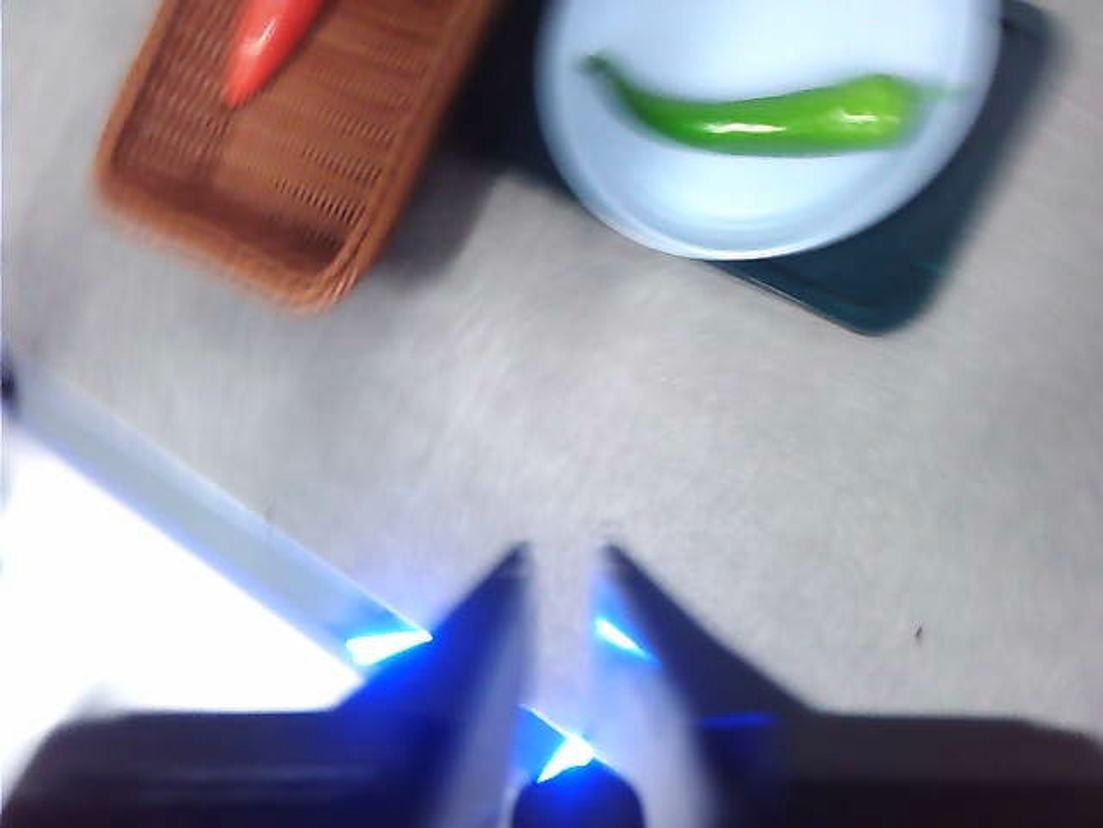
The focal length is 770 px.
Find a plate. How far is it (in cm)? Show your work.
Location: (679, 199)
Opposite edges: (542, 129), (967, 129)
Size in the image = 967 − 542 = 425 px
Actual size ≈ 20.8 cm
Distance = focal length × actual size / size in the image = 770 × 20.8 / 425 = 37.7 cm
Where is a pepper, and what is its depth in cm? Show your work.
Location: (871, 111)
Opposite edges: (620, 100), (915, 121)
Size in the image = √((915 − 620)² + (121 − 100)²) = 296 px
Actual size ≈ 13.7 cm
Distance = focal length × actual size / size in the image = 770 × 13.7 / 296 = 35.6 cm
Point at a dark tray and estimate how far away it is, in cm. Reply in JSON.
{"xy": [871, 280], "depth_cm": 36.3}
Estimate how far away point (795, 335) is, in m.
0.375
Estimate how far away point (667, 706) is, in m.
0.081
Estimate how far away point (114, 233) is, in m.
0.517
